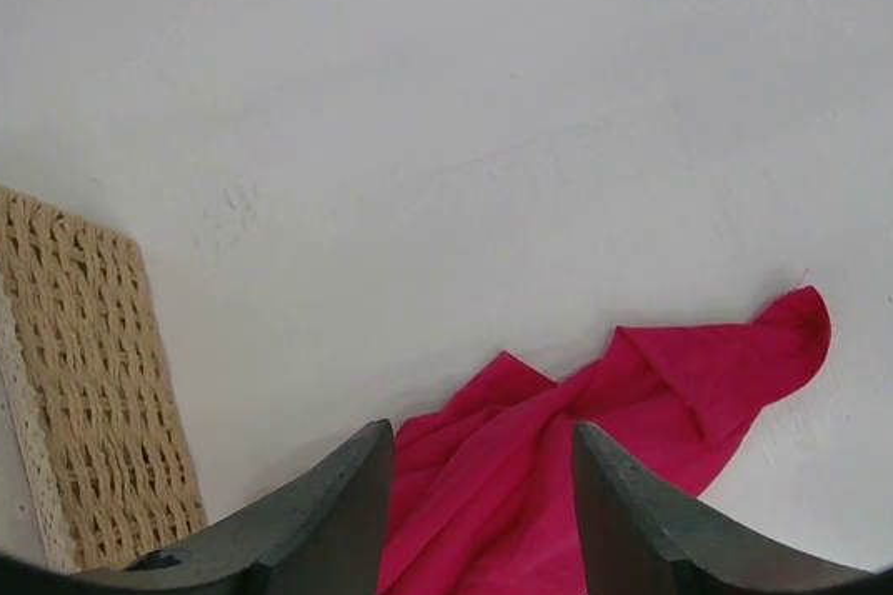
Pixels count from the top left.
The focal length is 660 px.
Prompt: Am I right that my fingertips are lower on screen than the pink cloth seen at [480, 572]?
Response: No.

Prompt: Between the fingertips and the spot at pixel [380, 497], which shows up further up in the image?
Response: The fingertips.

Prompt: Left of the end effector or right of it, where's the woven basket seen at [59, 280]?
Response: Left.

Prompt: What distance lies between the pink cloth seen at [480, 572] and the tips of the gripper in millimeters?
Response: 245 mm.

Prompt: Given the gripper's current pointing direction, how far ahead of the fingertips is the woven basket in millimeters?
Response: 189 mm.

